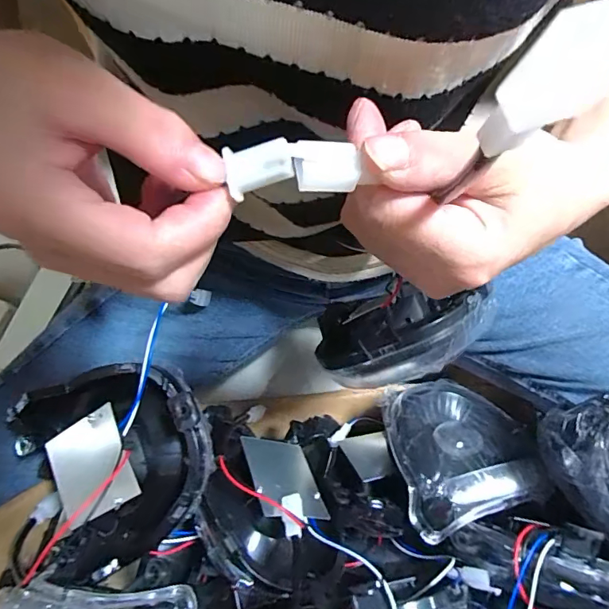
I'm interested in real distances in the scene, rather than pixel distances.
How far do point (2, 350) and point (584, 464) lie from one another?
72.4 centimetres

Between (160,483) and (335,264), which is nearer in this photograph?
(160,483)

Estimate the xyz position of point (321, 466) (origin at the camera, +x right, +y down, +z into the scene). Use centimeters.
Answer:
(1.5, 14.5, 40.4)

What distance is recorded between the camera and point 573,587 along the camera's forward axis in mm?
288

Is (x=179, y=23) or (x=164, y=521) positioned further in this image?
(x=164, y=521)

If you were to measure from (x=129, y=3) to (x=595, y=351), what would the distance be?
14.65 inches

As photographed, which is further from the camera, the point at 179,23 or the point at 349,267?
the point at 349,267

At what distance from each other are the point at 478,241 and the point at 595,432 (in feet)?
0.736

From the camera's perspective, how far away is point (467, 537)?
33.4cm

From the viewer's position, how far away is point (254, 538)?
1.056 feet

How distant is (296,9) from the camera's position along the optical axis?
15.8 cm

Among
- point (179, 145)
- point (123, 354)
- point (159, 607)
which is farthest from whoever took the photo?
point (123, 354)

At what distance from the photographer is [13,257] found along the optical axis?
0.927 meters

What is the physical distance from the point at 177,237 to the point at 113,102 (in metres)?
0.042

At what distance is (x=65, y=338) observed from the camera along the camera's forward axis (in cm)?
38.2

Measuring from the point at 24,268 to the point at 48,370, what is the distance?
2.183 ft

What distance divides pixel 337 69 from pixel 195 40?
5.4cm

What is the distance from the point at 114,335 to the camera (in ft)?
1.260

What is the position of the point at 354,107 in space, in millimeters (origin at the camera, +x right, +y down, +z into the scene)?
(17, -66, 157)

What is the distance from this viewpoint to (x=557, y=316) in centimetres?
36.9

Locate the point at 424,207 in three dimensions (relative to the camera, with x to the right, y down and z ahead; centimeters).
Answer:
(3.8, -3.1, 14.7)

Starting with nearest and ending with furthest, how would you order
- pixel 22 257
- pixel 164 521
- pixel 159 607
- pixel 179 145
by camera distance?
1. pixel 179 145
2. pixel 159 607
3. pixel 164 521
4. pixel 22 257

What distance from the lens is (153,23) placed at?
170 millimetres
